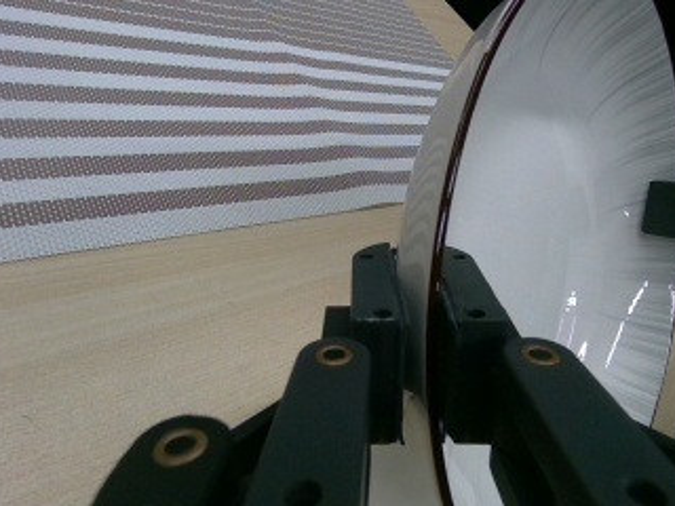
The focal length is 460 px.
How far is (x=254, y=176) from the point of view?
0.807ft

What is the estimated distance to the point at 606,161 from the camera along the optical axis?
0.595 feet

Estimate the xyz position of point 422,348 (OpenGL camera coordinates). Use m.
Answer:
(0.015, -0.017, -0.082)

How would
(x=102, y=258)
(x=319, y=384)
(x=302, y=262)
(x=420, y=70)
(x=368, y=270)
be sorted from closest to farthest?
(x=319, y=384)
(x=368, y=270)
(x=102, y=258)
(x=302, y=262)
(x=420, y=70)

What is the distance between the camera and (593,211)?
0.19 metres

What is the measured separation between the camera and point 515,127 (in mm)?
155

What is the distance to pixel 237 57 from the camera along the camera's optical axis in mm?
302

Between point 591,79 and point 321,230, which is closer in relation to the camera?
point 591,79

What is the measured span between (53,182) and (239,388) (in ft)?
0.37

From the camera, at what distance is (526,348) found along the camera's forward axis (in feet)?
0.23

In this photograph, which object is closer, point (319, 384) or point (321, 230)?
point (319, 384)

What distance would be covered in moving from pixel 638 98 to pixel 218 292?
187 millimetres

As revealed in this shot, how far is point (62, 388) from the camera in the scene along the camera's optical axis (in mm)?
153

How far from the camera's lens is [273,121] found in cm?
28.0

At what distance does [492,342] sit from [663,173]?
0.17 m

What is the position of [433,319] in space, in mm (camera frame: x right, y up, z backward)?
(17, -12, -82)

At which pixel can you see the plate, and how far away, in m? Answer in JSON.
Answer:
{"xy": [560, 211], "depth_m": 0.179}

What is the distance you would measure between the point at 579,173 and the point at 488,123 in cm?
6.4
